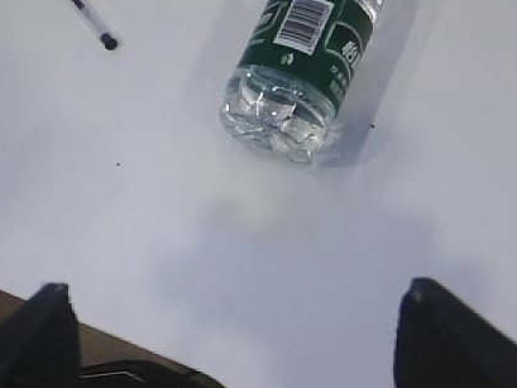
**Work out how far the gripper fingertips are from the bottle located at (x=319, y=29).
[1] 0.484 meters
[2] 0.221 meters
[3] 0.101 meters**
2

